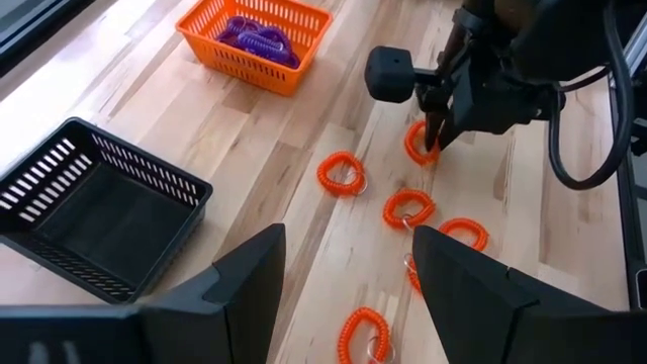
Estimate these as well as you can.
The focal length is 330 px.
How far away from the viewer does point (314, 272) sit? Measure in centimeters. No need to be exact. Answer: 31cm
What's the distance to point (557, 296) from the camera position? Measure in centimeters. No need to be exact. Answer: 6cm
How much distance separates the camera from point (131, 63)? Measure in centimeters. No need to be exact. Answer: 40cm
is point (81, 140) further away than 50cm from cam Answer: no
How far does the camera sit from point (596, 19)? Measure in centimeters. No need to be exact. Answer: 19cm
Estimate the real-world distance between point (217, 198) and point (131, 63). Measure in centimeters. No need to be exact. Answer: 22cm
